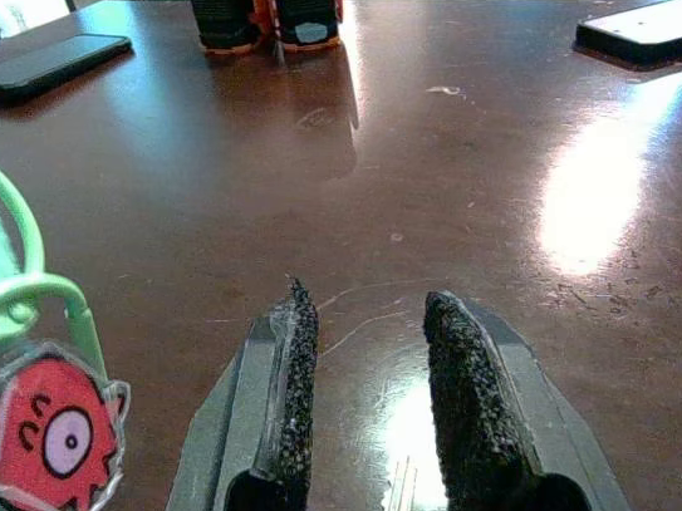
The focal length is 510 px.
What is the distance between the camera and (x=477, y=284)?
21.9cm

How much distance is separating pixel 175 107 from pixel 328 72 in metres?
0.139

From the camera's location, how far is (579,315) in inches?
7.76

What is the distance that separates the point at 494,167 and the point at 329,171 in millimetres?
98

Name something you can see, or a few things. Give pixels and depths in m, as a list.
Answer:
- small red cartoon charm (43, 438): 0.099 m

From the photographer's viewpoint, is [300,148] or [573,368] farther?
[300,148]

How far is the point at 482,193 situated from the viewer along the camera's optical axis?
0.912ft

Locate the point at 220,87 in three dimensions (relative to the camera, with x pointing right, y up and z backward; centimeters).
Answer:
(-10.9, 15.2, -45.3)

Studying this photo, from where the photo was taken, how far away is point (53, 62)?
48.9cm

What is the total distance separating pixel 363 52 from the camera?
49.1cm

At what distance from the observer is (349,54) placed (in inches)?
19.25

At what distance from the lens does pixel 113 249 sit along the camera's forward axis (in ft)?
0.886

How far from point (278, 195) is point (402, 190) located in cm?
7.2

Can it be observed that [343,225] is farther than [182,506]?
Yes

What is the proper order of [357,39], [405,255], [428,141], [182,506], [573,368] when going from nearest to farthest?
[182,506]
[573,368]
[405,255]
[428,141]
[357,39]

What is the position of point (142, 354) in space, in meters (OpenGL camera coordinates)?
(-0.079, -0.040, -0.201)

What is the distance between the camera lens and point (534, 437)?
0.072 m

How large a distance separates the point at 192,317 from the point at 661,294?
19.1cm
